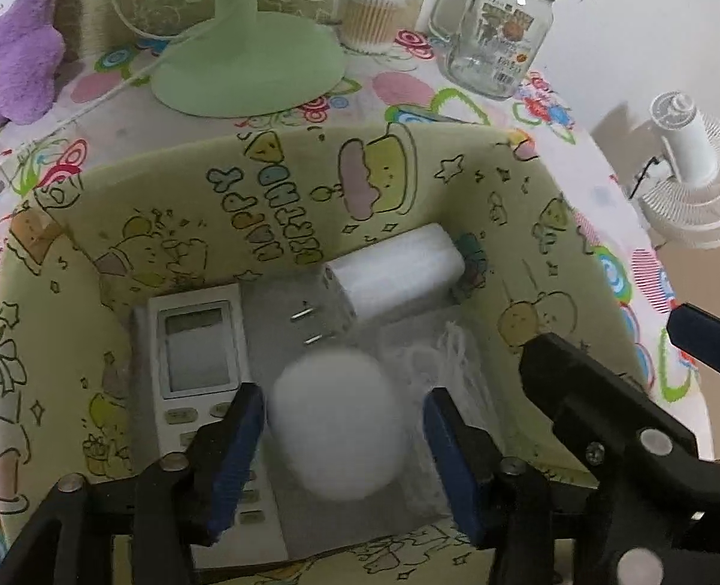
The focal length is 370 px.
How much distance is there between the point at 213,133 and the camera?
0.230 metres

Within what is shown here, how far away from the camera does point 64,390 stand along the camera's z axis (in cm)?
8.8

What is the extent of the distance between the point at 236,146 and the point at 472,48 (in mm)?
282

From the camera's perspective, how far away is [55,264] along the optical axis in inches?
3.70

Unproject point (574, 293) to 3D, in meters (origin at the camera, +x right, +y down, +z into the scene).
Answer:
(0.078, 0.000, 0.118)

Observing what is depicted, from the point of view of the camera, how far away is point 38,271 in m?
0.085

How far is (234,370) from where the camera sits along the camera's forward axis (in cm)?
14.2

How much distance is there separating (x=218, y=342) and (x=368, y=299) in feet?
0.215

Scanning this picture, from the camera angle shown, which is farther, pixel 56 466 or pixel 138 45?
pixel 138 45

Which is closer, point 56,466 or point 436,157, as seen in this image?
point 56,466

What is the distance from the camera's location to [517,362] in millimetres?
151

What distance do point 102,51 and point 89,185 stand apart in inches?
13.86

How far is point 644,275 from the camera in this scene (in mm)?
255

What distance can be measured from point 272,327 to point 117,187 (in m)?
0.092

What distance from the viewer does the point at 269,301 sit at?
0.168 metres

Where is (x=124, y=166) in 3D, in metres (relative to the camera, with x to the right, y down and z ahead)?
(-0.072, -0.040, 0.093)

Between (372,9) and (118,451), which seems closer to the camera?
(118,451)

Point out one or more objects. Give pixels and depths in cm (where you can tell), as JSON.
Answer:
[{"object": "white remote control", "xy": [194, 352], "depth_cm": 14.2}, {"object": "white plug adapter", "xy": [390, 276], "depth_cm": 14.2}, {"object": "yellow patterned box", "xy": [54, 357], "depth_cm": 8.6}, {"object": "white egg-shaped ball", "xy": [338, 420]}]
